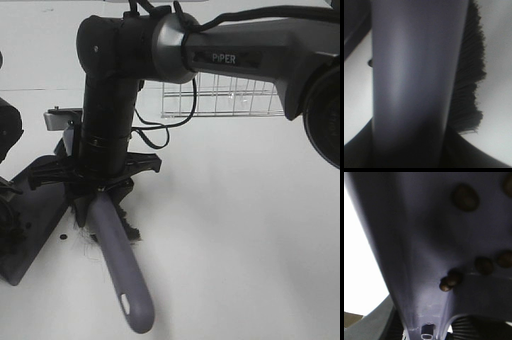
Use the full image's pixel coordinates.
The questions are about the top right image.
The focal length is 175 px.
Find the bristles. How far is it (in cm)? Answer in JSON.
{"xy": [467, 87], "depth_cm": 12.9}
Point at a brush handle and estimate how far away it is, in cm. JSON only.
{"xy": [414, 77], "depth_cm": 6.4}
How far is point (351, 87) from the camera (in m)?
0.155
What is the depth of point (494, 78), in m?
0.123
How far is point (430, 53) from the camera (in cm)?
6.2
